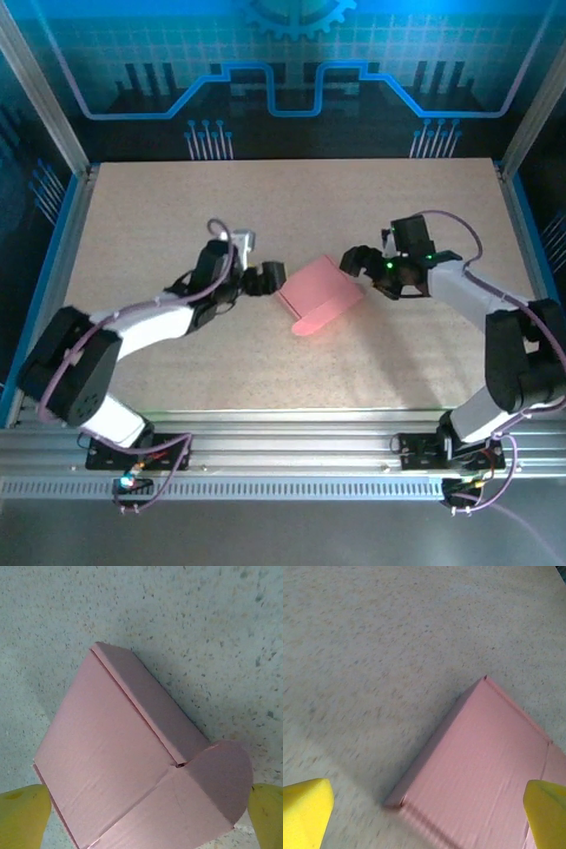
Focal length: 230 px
Query: Given the gripper's current pointing direction, how far ahead of the fingertips is the box at pixel (114, 755) in mm? No need to be exact. Digits only.
Result: 60
Query: left or right of the jaws: the box at pixel (114, 755)
Result: left
